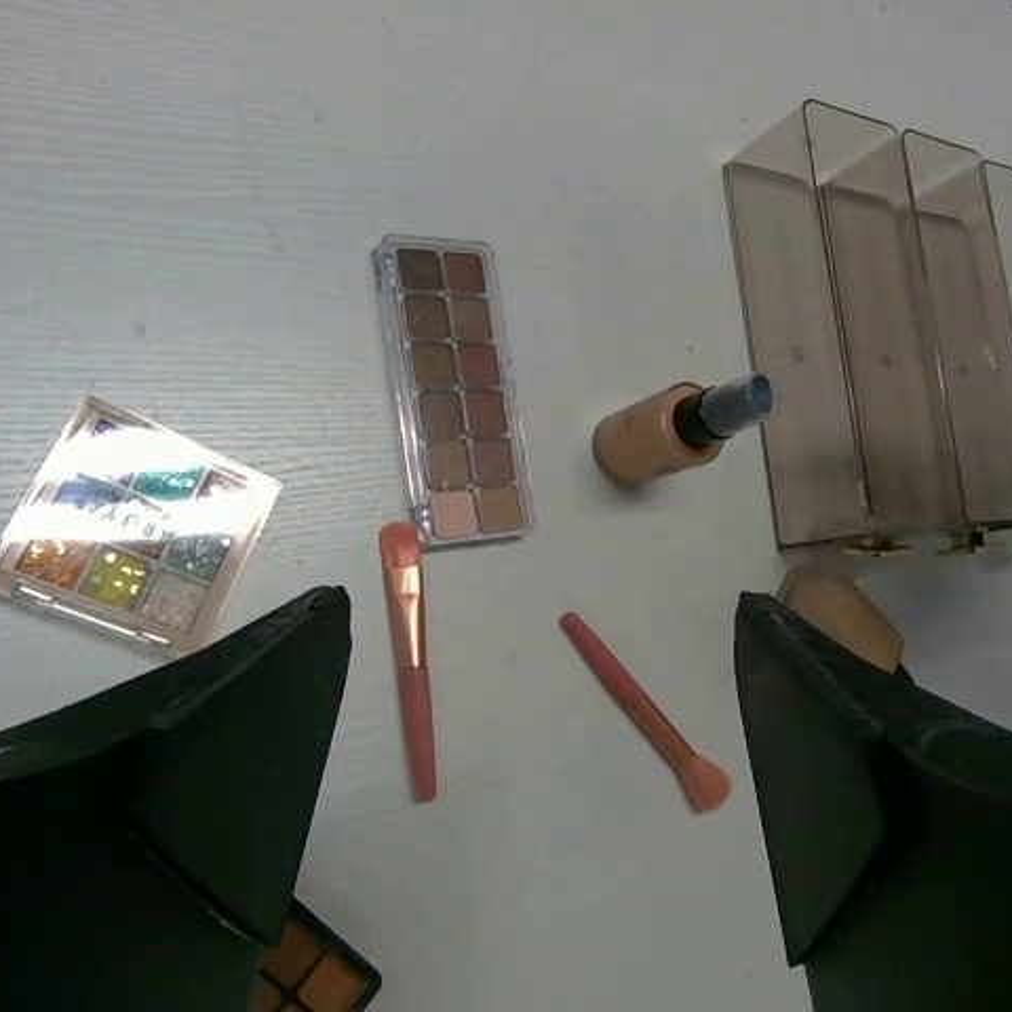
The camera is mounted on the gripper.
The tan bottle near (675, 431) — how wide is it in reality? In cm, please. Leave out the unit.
3.3
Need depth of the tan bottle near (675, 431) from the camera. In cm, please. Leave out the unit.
34.2
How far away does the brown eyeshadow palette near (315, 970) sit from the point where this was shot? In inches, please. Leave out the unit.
11.2
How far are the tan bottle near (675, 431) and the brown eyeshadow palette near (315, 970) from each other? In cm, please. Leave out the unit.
24.1
